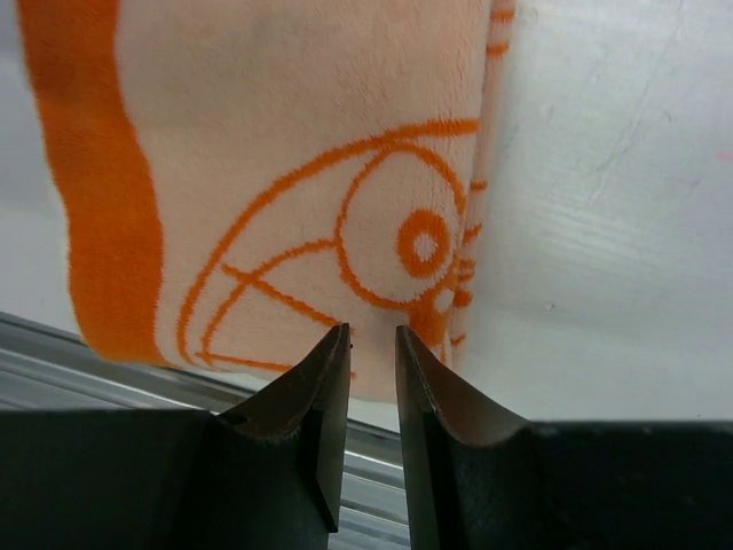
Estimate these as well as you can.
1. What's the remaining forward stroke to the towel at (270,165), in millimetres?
57 mm.
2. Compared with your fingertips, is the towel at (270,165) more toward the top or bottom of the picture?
Top.
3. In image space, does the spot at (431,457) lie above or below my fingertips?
Below.
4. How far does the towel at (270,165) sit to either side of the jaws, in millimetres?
37 mm left.
